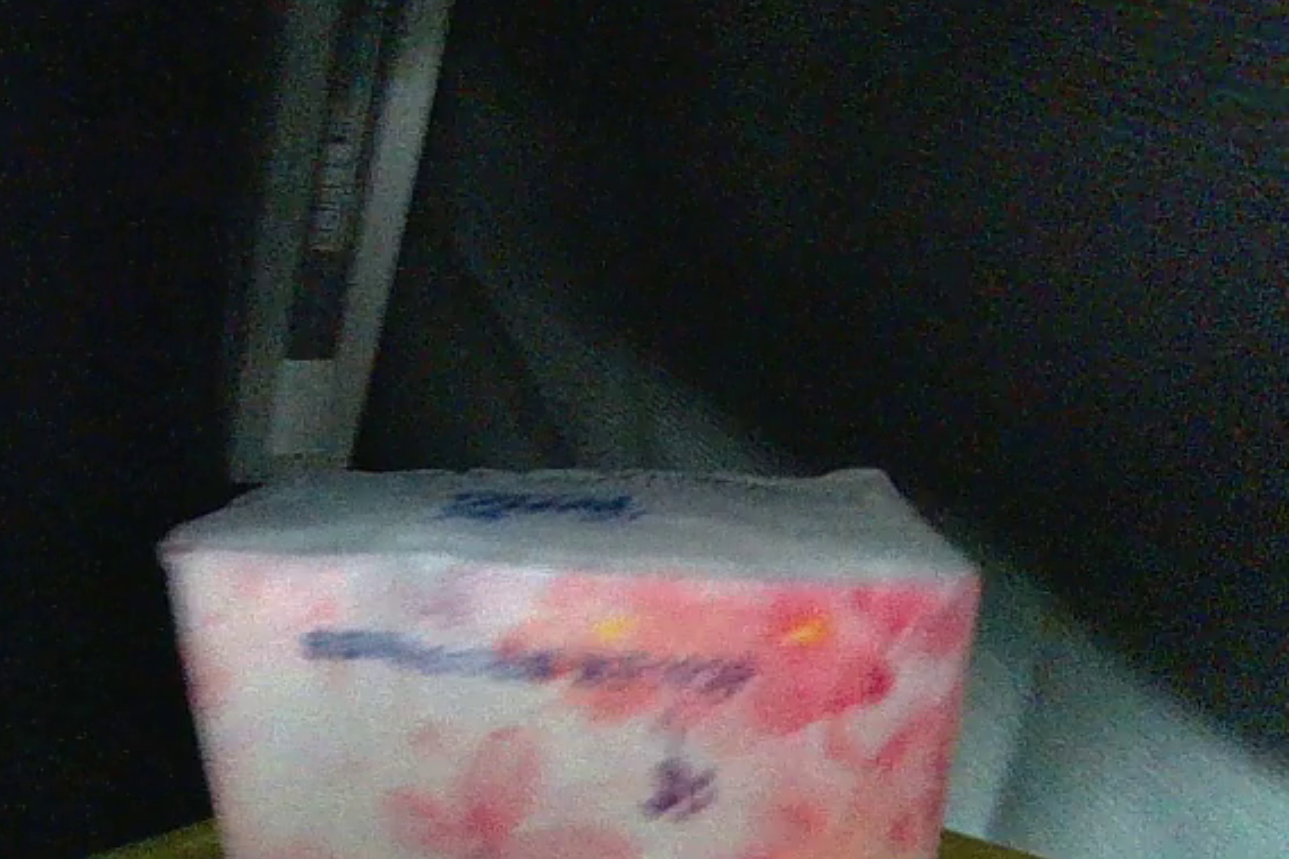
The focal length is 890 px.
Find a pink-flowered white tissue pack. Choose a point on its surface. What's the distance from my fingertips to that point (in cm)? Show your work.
Where the fingertips would meet: pixel (572, 842), depth ≈ 9.4 cm
Pink-flowered white tissue pack: pixel (576, 683), depth ≈ 5.8 cm
Forward = object depth − fingertip depth = 5.8 − 9.4 = -3.6 cm
Right of the fingertips ≈ 0.0 cm
Down from the fingertips ≈ -2.3 cm
Straight-line distance = √(forward² + right² + down²) = √((-3.6)² + 0.0² + (-2.3)²) = 4.3 cm
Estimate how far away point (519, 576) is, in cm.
5.7
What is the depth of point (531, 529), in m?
0.06
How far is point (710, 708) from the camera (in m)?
0.06
